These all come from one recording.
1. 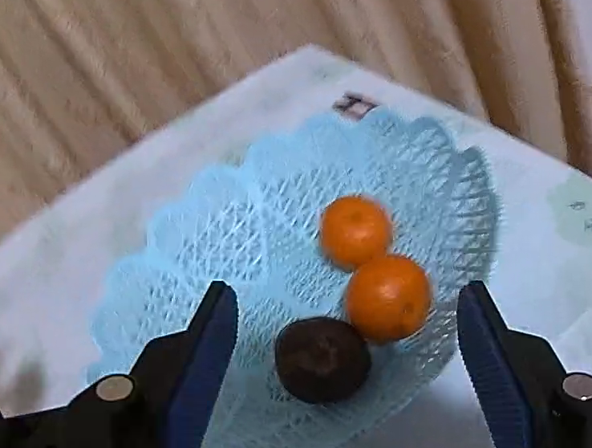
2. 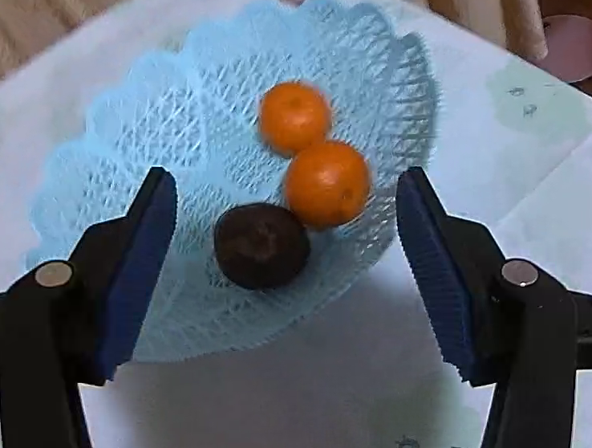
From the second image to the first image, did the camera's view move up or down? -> up
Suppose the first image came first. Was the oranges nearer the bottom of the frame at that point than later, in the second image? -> yes
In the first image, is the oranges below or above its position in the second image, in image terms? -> below
